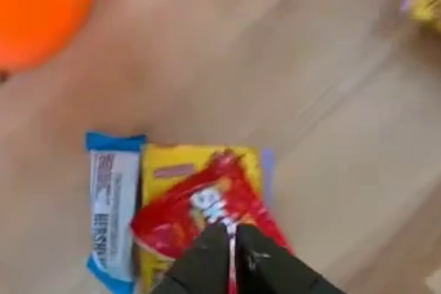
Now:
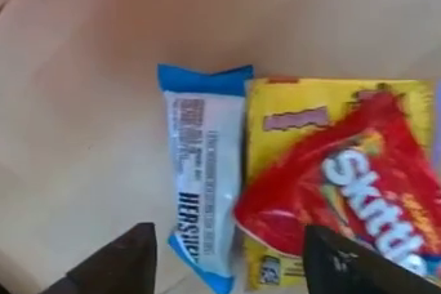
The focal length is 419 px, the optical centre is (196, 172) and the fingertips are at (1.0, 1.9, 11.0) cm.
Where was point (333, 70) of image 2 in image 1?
[197, 140]
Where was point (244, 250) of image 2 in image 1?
[140, 262]
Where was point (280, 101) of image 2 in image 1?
[164, 158]
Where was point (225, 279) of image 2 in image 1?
[127, 284]
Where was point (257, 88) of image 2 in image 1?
[149, 149]
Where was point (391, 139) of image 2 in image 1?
[235, 180]
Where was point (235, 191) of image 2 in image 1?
[132, 218]
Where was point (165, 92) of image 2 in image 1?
[90, 150]
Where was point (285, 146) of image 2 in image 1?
[167, 187]
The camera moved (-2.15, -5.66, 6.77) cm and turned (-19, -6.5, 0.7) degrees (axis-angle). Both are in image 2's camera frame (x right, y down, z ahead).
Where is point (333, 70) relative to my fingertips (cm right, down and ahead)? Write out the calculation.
Match in image 1: (197, 140)
Lens distortion: small
Without the rotation = (197, 140) rotated by (19, 6.5, -0.7) degrees = (246, -10)
Disparity in x = 246 - 333 = -87 px
Pixels from centre = 246 - 196 = 50 px
Depth = (focal length · move right - pixels from centre · move ahead) / disparity = (419 · (-2.15) - 50 · 6.77) / (-87) = (-900.85 - 338.5) / (-87) = -1239.35 / (-87) = 14.2 cm
Right of the camera = (x - centre x) · depth / focal length = (333 - 196) · 14.2 / 419 = 4.6 cm
Down from the camera = (y - centre y) · depth / focal length = (70 - 172) · 14.2 / 419 = -3.5 cm
Offset = (right, down, depth) - fingertips = (4.6, -3.5, 14.2) - (1.0, 1.9, 11.0) = (3.6, -5.4, 3.2) cm
Would closing now pinch that exact spot? no
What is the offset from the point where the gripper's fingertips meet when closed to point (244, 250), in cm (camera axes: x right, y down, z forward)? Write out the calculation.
Match in image 1: (140, 262)
Lens distortion: small
Without the rotation = (140, 262) rotated by (19, 6.5, -0.7) degrees = (189, 122)
Disparity in y = 122 - 250 = -128 px
Pixels from centre = 122 - 172 = -50 px
Depth = (focal length · move down - pixels from centre · move ahead) / disparity = (419 · (-5.66) - (-50) · 6.77) / (-128) = (-2371.54 - (-338.5)) / (-128) = -2033.04 / (-128) = 15.9 cm
Right of the camera = (x - centre x) · depth / focal length = (244 - 196) · 15.9 / 419 = 1.8 cm
Down from the camera = (y - centre y) · depth / focal length = (250 - 172) · 15.9 / 419 = 3.0 cm
Offset = (right, down, depth) - fingertips = (1.8, 3.0, 15.9) - (1.0, 1.9, 11.0) = (0.8, 1.1, 4.9) cm
Would closing now pinch that exact spot? no
